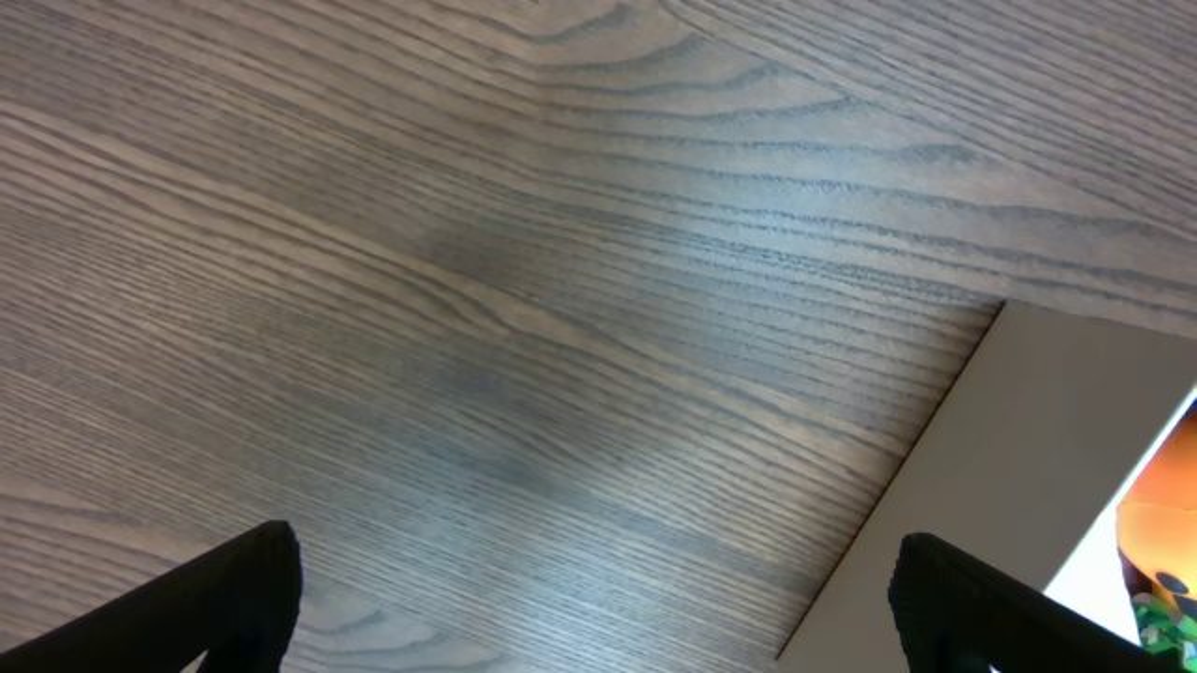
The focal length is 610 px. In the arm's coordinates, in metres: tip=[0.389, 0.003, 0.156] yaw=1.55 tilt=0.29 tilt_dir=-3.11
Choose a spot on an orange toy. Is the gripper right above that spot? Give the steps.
Orange toy: pixel (1156, 507)
Going straight down, the gripper lands at: (603, 353)
Gap right in the image ≈ 0.194 m
Gap up in the image ≈ -0.041 m
Image right, in the arm's axes = (cos(yaw), sin(yaw)) = (cos(1.55), sin(1.55)) = (0.021, 1.000)
Image up, in the arm's axes = (-sin(yaw), cos(yaw)) = (-1.000, 0.021)
Move = gap right · image right + gap up · image up = 0.194 · (0.021, 1.000) + (-0.041) · (-1.000, 0.021) = (0.045, 0.193) m
Goal = tip + move = (0.389, 0.003) + (0.045, 0.193) = (0.434, 0.196) m
Length of the move = √(0.045² + 0.193²) = 0.198 m
Lined up (within 0.02 m)? 0.198 ≥ 0.02, so no
